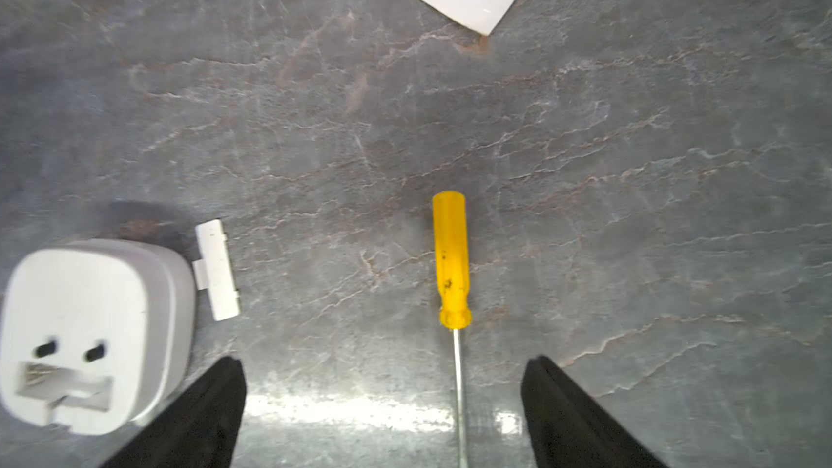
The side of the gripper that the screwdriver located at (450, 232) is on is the right.
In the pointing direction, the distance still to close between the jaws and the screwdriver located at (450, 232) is 9 cm.
